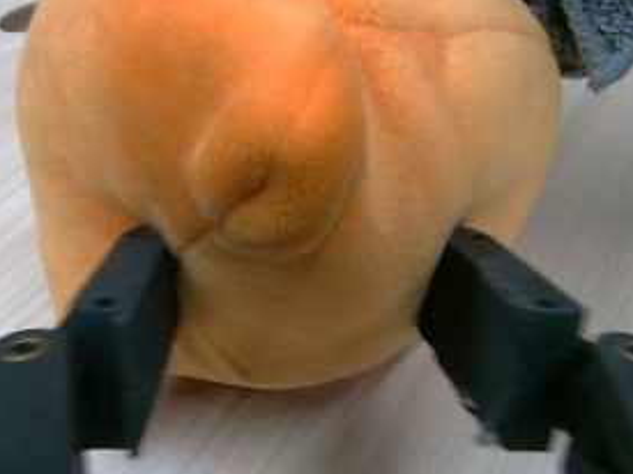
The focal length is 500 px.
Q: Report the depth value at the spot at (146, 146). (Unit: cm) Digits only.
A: 7.9
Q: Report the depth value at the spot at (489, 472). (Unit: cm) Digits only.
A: 12.6
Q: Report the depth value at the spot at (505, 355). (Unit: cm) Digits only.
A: 7.4
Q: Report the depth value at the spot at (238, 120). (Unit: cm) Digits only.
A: 7.3
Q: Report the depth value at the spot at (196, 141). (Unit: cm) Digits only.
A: 7.6
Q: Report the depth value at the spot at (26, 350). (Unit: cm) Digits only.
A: 6.3
